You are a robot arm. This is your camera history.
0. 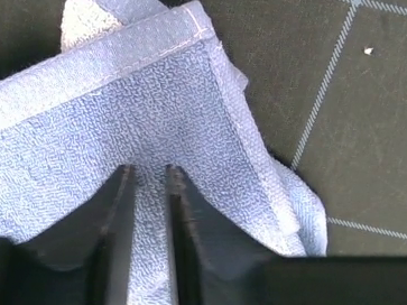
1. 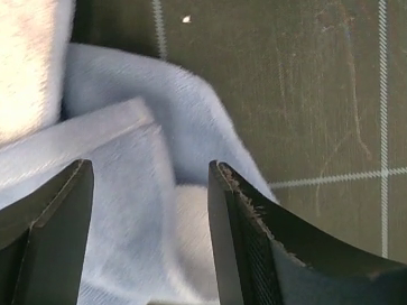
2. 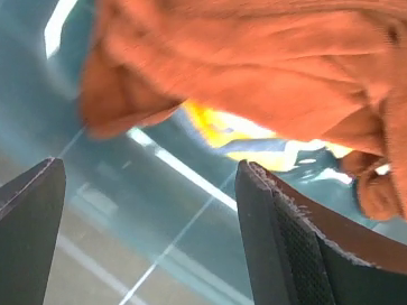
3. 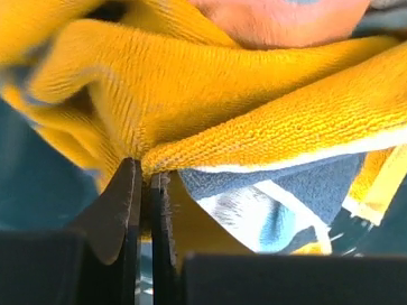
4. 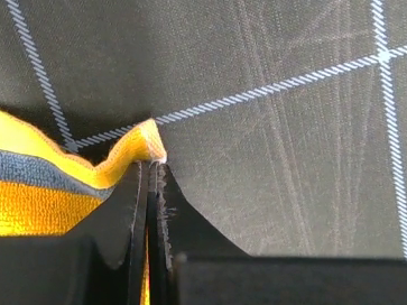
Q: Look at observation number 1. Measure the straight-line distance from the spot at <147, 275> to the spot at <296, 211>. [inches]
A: roughly 3.5 inches
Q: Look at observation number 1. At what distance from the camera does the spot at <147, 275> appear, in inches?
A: I'd say 7.5 inches.
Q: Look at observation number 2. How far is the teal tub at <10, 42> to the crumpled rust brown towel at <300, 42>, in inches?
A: Straight line: 8.2 inches.
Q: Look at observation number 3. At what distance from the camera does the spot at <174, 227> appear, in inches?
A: The camera is 3.5 inches from the spot at <174, 227>.
